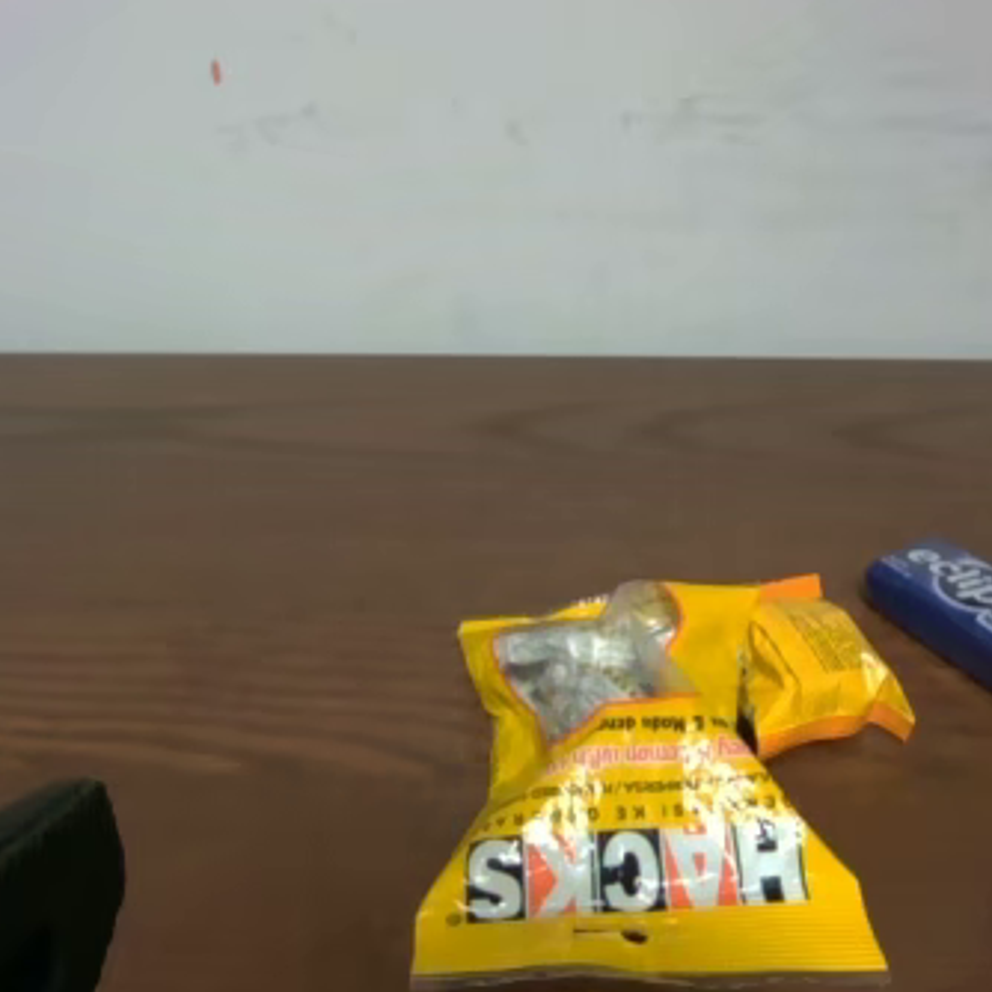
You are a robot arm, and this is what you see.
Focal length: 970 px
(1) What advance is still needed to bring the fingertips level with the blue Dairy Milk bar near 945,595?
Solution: 0.235 meters
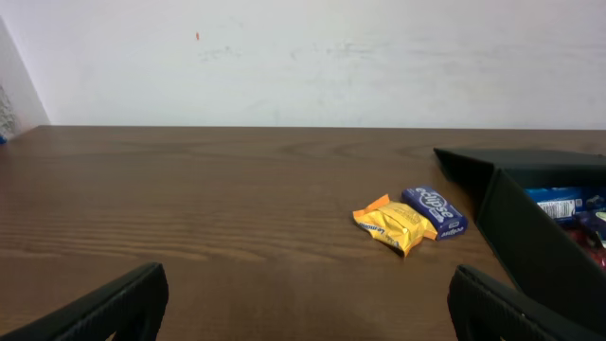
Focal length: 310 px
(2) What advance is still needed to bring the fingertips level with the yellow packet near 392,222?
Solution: 0.203 meters
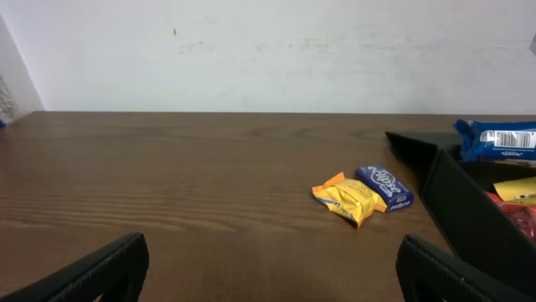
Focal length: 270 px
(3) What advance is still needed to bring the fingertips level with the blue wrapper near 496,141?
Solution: 0.196 meters
